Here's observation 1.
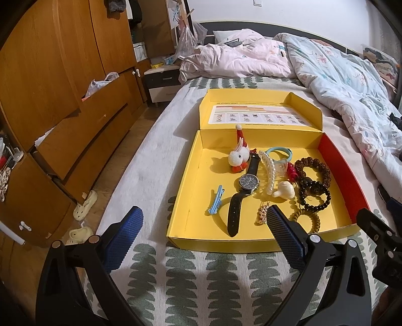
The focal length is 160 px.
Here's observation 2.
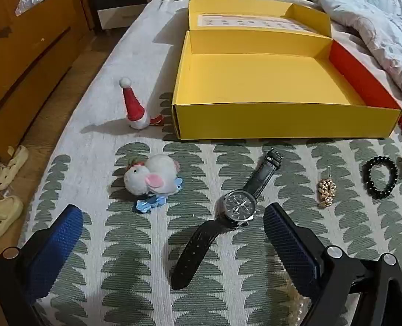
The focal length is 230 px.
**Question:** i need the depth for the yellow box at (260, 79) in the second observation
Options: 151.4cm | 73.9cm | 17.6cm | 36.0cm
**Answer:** 36.0cm

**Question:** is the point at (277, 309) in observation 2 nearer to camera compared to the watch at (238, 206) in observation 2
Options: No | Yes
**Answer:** Yes

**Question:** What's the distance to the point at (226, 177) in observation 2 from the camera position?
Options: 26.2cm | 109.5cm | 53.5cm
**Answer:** 26.2cm

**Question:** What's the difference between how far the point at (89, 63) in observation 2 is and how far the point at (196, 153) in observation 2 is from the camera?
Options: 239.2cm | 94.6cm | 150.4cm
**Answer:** 94.6cm

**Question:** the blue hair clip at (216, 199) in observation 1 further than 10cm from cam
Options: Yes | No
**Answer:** Yes

